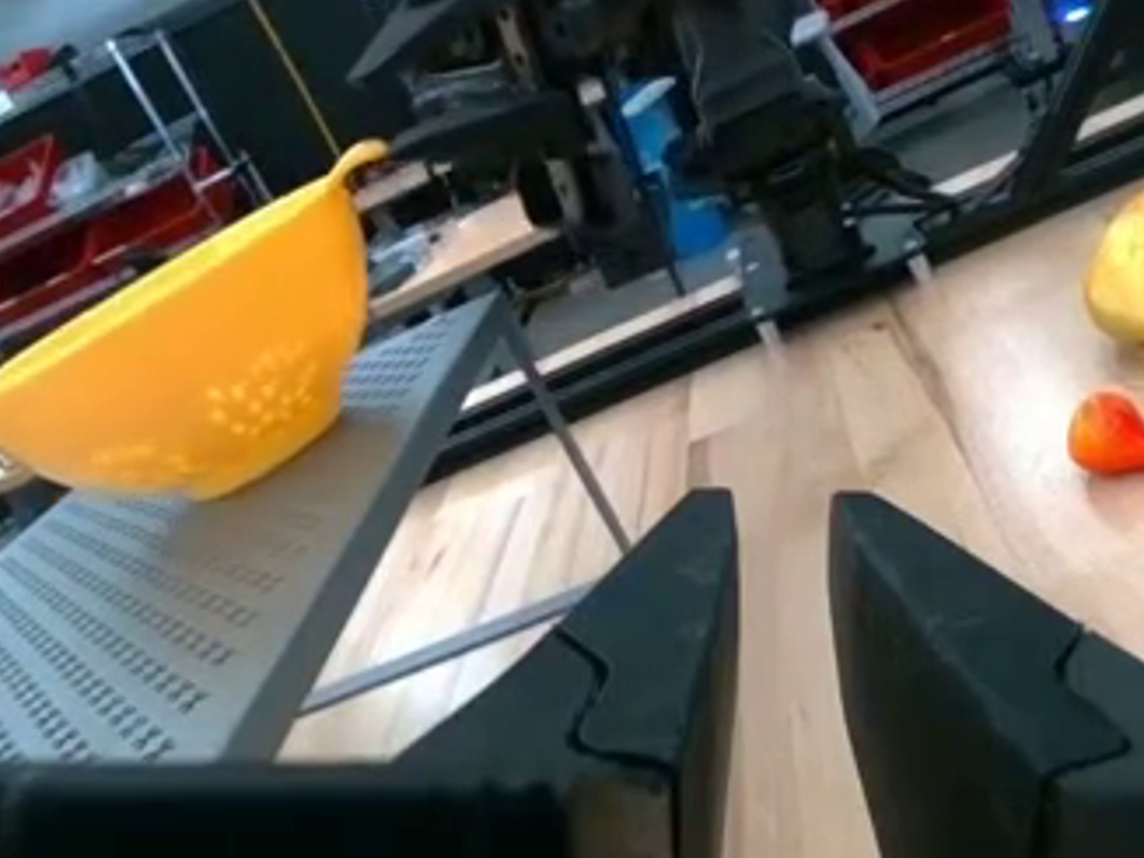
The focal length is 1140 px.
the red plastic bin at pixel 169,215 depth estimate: 4822 mm.
